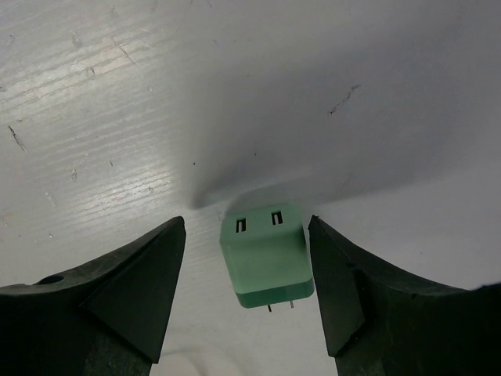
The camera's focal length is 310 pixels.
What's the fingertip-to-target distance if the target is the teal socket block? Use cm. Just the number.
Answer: 1.6
